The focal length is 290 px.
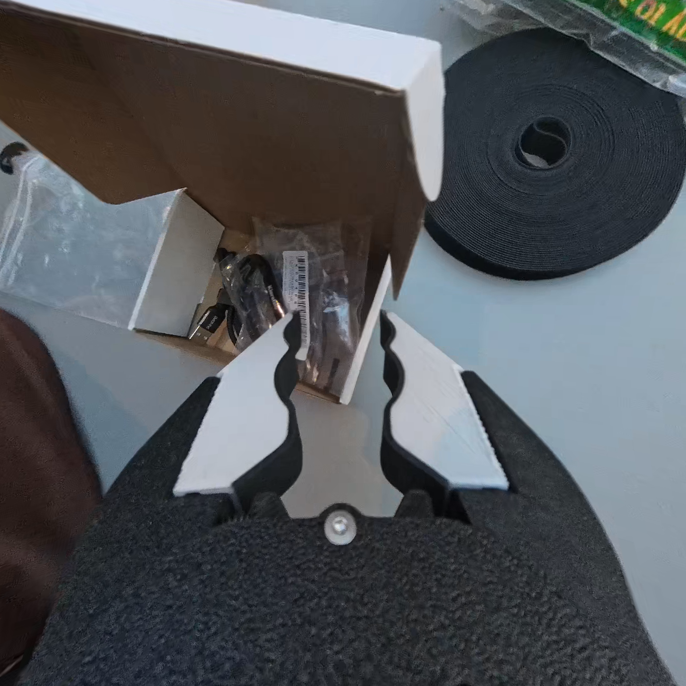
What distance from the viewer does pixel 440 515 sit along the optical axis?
67 millimetres

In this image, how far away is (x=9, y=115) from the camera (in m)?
0.125

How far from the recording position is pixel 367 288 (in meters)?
0.215

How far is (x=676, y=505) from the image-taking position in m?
0.199

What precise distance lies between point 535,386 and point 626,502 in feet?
0.324

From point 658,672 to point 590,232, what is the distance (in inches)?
9.49

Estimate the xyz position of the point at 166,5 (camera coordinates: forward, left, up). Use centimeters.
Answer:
(8.0, 4.9, 9.4)

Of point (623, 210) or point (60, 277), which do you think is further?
point (60, 277)

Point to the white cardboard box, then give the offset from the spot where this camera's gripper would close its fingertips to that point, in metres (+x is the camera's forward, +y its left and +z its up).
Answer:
(259, 37), offset (-0.079, 0.021, 0.064)

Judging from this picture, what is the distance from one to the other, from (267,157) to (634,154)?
25.3cm

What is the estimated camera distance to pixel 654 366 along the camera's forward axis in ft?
0.684

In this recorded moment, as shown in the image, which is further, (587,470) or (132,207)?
(132,207)

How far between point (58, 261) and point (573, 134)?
1.417ft

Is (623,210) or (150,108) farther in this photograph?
(623,210)

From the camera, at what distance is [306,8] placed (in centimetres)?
26.4

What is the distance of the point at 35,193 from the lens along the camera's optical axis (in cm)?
26.4

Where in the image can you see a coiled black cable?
[259,282]

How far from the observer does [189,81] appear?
0.113 meters

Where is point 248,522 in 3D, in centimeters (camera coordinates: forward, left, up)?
(5.2, 1.7, -3.3)
